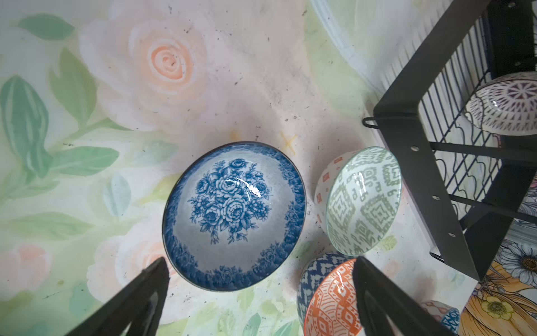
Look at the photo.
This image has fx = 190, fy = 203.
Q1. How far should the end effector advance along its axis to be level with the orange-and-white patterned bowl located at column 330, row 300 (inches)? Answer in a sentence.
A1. The forward distance from the fingertips along the gripper's axis to the orange-and-white patterned bowl located at column 330, row 300 is 4 in.

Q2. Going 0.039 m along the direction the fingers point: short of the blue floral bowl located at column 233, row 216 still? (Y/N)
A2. Y

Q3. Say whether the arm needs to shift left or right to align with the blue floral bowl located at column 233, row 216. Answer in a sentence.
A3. Relative to my fingers, the blue floral bowl located at column 233, row 216 is on my left.

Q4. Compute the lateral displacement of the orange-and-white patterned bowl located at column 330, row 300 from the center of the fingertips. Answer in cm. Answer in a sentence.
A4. Taken left-right from the claw, the orange-and-white patterned bowl located at column 330, row 300 is located 10 cm right.

